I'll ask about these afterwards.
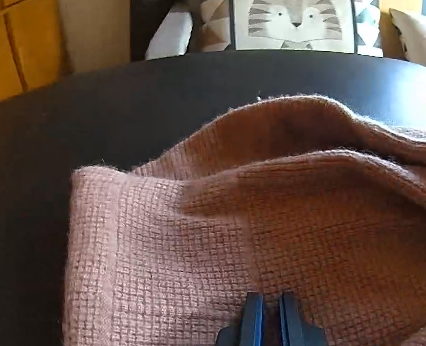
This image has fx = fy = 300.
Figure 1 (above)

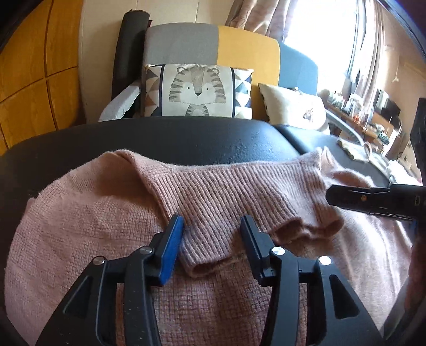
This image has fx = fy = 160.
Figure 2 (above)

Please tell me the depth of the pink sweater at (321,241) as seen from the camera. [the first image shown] Along the camera's viewing axis, the pink sweater at (321,241) is 12.5 cm out.
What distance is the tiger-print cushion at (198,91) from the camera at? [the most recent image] The distance from the camera to the tiger-print cushion at (198,91) is 61.9 cm.
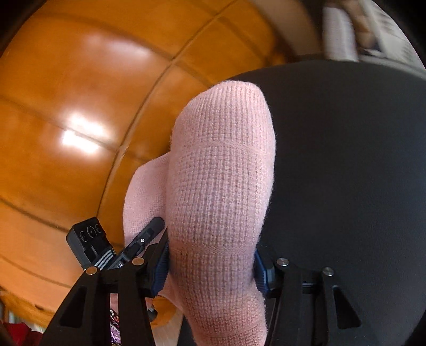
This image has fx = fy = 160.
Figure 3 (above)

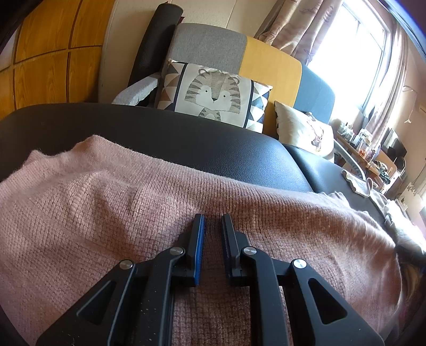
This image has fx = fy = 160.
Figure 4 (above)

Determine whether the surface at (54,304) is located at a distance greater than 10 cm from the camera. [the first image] Yep
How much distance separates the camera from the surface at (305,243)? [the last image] The distance from the camera to the surface at (305,243) is 11.7 cm.
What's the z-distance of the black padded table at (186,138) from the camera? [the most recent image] From the lens, the black padded table at (186,138) is about 25.1 cm away.
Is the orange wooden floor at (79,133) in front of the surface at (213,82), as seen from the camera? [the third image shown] Yep
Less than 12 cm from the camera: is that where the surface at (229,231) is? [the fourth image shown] Yep
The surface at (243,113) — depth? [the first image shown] The z-distance from the camera to the surface at (243,113) is 17.7 cm.
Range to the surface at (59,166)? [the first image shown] The distance from the camera to the surface at (59,166) is 22.4 cm.
